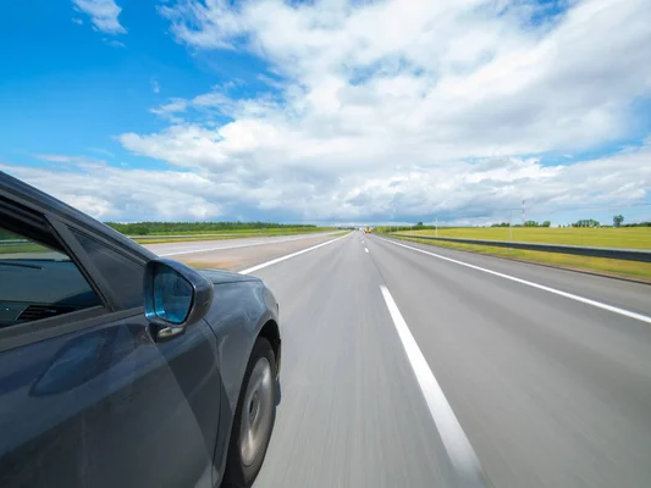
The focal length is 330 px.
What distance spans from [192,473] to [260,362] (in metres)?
0.97

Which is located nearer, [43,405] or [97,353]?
[43,405]

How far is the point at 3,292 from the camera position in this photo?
1.58m

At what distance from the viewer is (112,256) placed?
1417mm

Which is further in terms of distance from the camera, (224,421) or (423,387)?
(423,387)

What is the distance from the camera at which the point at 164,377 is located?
50.0 inches

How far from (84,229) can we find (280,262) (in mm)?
12566

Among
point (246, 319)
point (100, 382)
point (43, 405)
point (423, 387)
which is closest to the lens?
point (43, 405)

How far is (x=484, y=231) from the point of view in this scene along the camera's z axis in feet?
216

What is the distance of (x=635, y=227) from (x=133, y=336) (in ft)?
186

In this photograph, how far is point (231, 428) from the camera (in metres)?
1.71

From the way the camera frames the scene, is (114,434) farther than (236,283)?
No

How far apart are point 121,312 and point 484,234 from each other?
55.7 m

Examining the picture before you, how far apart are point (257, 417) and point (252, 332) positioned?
2.04 feet

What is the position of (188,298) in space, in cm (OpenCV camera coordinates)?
(-60, 24, 142)

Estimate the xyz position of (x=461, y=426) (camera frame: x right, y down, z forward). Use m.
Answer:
(1.02, 1.37, 2.48)

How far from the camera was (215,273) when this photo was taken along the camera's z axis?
2654 millimetres

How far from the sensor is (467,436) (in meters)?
2.36

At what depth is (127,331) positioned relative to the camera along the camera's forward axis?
1298 mm

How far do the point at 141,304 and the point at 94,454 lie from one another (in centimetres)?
65

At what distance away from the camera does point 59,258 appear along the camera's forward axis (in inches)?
62.3

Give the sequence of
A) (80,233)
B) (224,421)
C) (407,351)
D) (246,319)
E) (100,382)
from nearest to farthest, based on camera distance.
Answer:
(100,382) < (80,233) < (224,421) < (246,319) < (407,351)

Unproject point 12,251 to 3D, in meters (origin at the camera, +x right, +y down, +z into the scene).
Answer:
(-1.44, 0.04, 1.48)
